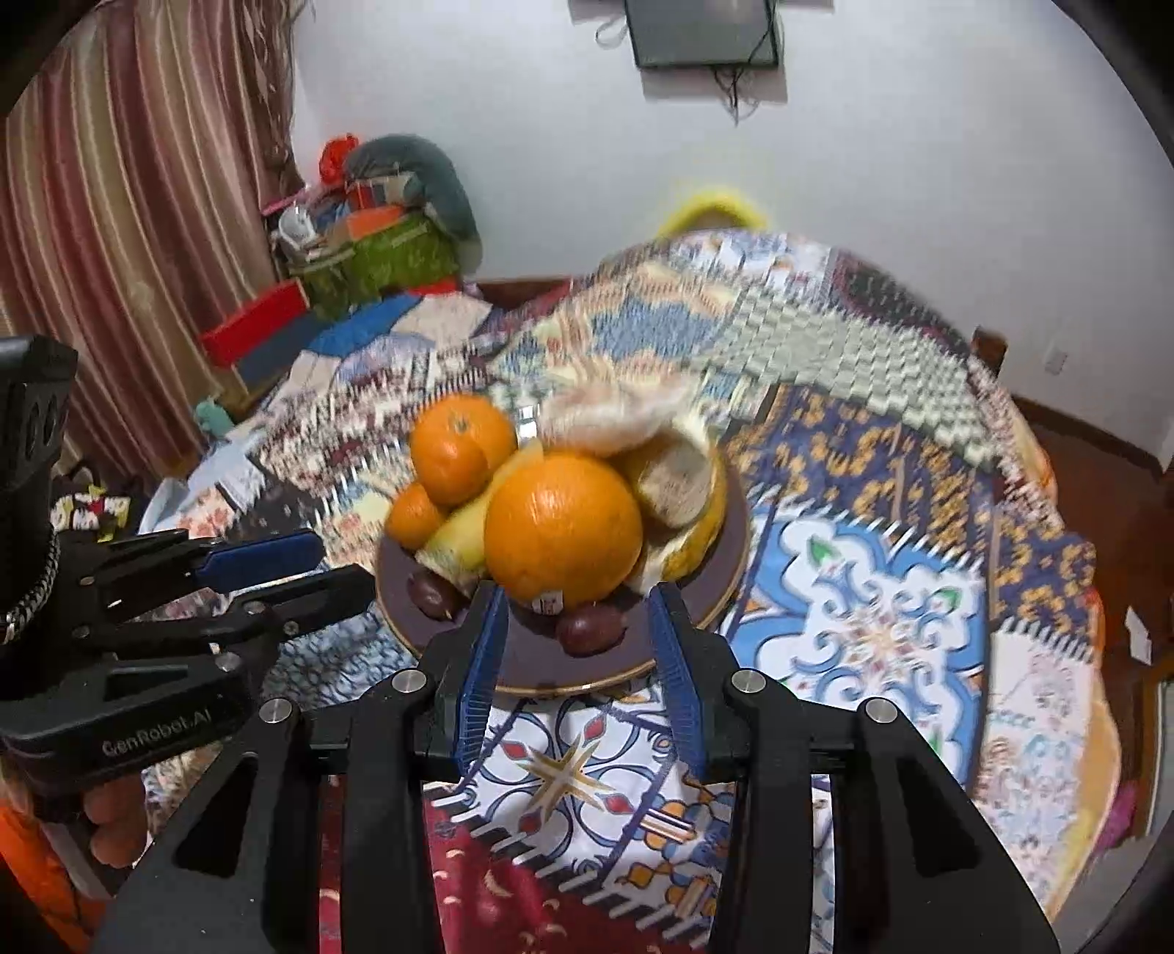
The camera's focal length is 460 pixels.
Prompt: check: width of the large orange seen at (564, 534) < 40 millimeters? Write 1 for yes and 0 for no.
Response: 0

